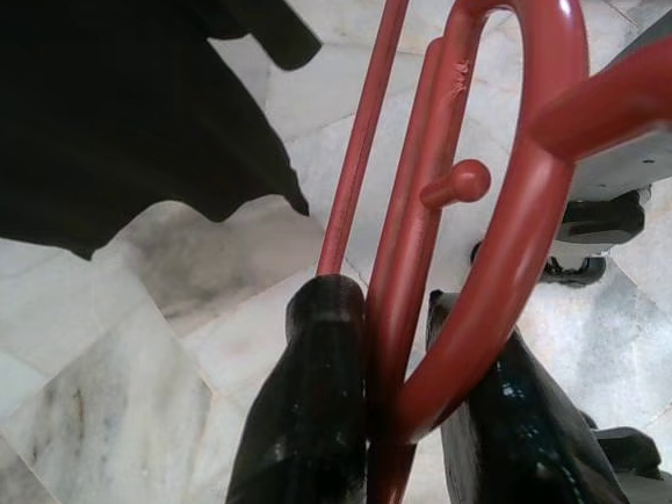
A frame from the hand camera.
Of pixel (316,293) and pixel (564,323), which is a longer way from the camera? Pixel (564,323).
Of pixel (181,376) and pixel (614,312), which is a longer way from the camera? Pixel (181,376).
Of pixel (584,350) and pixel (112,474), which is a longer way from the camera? Pixel (112,474).
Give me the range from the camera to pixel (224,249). Approximately 873 mm.
